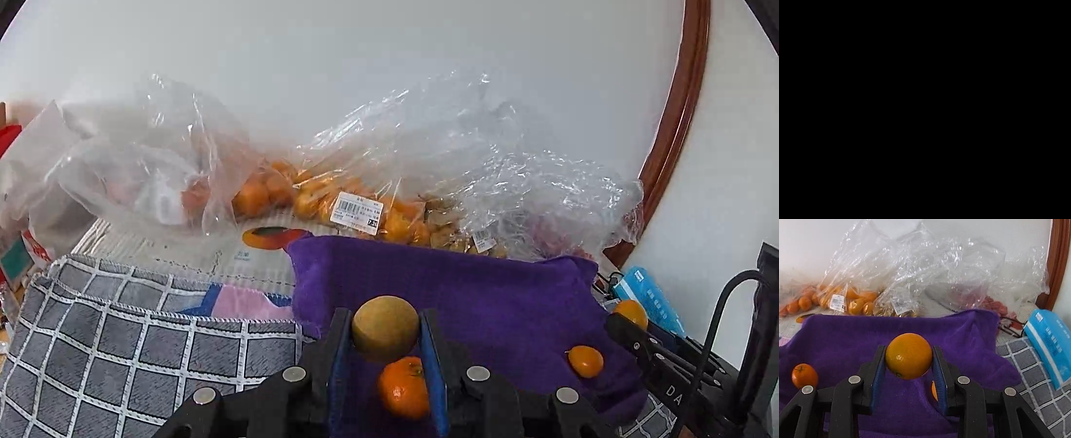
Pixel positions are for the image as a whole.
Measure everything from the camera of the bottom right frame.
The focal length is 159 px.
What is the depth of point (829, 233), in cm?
36.0
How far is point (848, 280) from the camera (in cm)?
34.6
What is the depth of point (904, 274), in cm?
31.3
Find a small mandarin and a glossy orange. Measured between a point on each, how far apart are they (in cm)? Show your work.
Small mandarin: at (804, 376), depth ≈ 17.0 cm
Glossy orange: at (908, 355), depth ≈ 10.0 cm
Gap in the image plane ≈ 15.7 cm
Depth gap = 17.0 - 10.0 = 7.0 cm
Distance = sqrt(gap in the image plane^2 + depth gap^2) = sqrt(15.7^2 + 7.0^2) = 17.2 cm
